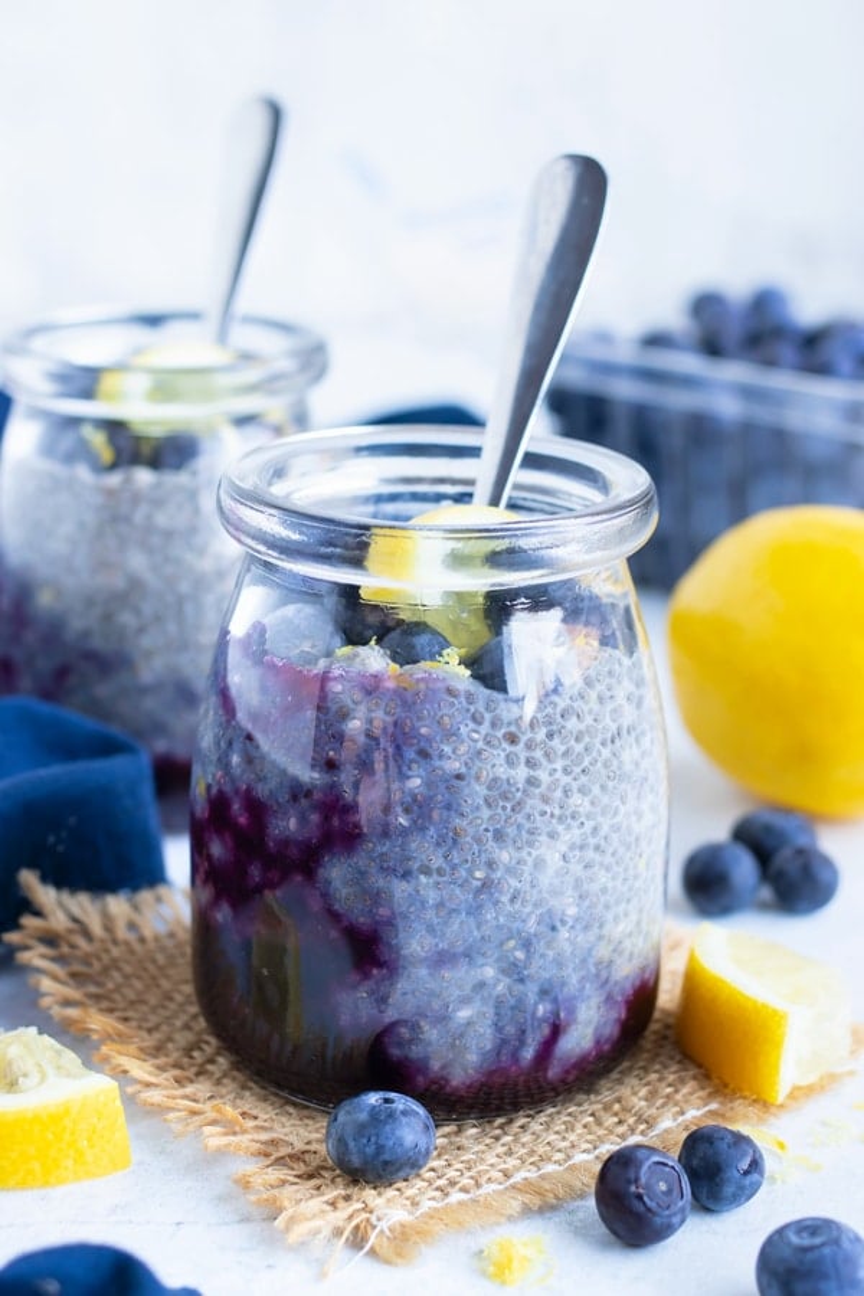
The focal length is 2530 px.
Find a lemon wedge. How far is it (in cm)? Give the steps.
Location: (761, 1014)
Opposite edges: (686, 966), (843, 1066)
Size in pixels = √((843 − 686)² + (1066 − 966)²) = 186 px
True size ≈ 2.8 cm
Depth = focal length × true size ÷ size in pixels = 2530 × 2.8 ÷ 186 = 38.1 cm
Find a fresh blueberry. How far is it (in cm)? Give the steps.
Location: (379, 1136)
Opposite edges: (324, 1136), (434, 1136)
Size in pixels = 434 − 324 = 110 px
True size ≈ 1.5 cm
Depth = focal length × true size ÷ size in pixels = 2530 × 1.5 ÷ 110 = 34.5 cm
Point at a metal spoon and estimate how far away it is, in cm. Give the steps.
Location: (540, 310)
Opposite edges: (488, 503), (581, 157)
Size in pixels = √((581 − 488)² + (503 − 157)²) = 358 px
True size ≈ 5.4 cm
Depth = focal length × true size ÷ size in pixels = 2530 × 5.4 ÷ 358 = 38.2 cm
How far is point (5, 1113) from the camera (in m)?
0.353
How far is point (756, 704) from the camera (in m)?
0.478
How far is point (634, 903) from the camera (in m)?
0.372
